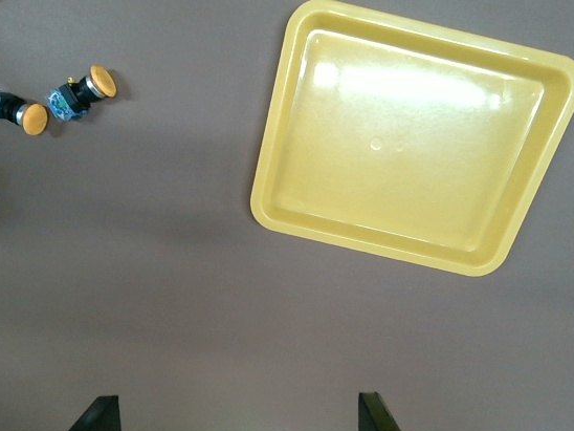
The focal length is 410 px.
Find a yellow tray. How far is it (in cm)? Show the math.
Location: (414, 131)
Endpoints: (270, 107), (544, 173)
Apparent size = sqrt((544 - 270)^2 + (173 - 107)^2) = 282 px
Actual size ≈ 33.0 cm
Distance = focal length * actual size / apparent size = 410 * 33.0 / 282 = 48.0 cm
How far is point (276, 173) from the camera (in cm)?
51.4
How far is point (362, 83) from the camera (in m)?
0.47
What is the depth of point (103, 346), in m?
0.63
